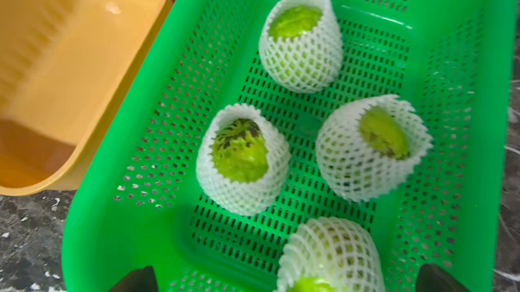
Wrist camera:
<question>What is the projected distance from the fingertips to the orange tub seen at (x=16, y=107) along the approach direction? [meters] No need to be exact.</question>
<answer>0.21 meters</answer>
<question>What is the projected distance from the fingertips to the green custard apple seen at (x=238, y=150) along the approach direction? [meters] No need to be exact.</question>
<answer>0.11 meters</answer>
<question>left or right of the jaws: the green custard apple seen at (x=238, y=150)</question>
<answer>left</answer>
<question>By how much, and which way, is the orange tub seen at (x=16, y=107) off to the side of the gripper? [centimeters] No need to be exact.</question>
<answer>29 centimeters left</answer>
